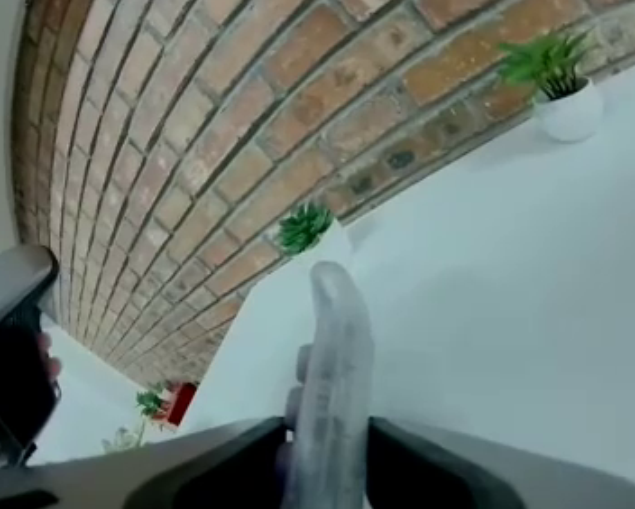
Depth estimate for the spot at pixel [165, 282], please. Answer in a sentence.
The camera sees the spot at pixel [165, 282] at a depth of 24.8 inches.
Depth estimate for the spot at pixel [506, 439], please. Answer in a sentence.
The camera sees the spot at pixel [506, 439] at a depth of 3.5 inches.
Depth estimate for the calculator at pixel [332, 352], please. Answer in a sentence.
The camera sees the calculator at pixel [332, 352] at a depth of 3.6 inches.
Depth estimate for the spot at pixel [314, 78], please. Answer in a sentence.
The camera sees the spot at pixel [314, 78] at a depth of 11.6 inches.
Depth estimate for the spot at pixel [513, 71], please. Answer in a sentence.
The camera sees the spot at pixel [513, 71] at a depth of 6.7 inches.
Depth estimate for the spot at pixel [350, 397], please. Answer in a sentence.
The camera sees the spot at pixel [350, 397] at a depth of 3.3 inches.
